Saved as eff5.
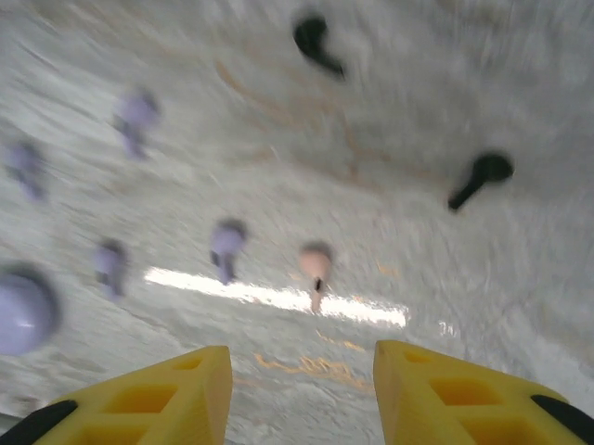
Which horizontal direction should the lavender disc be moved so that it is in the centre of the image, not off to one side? Right.
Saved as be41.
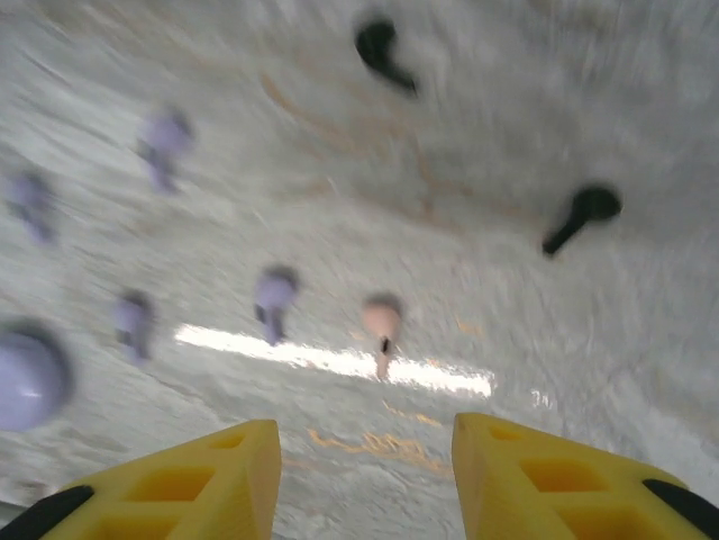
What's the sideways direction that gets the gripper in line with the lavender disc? Left.
